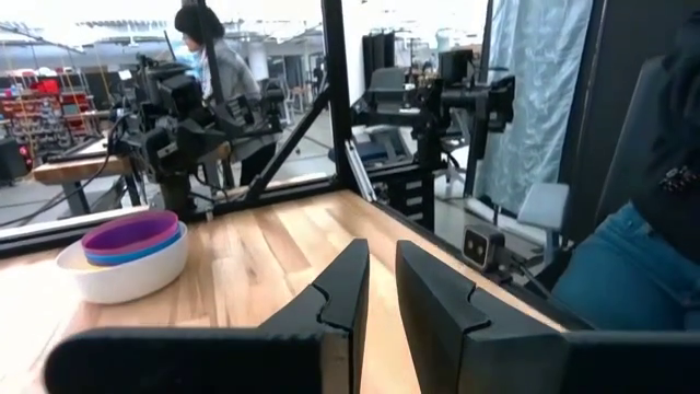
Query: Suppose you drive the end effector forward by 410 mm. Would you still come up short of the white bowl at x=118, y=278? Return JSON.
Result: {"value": false}
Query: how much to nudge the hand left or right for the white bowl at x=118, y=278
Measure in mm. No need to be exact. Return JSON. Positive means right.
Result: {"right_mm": -294}
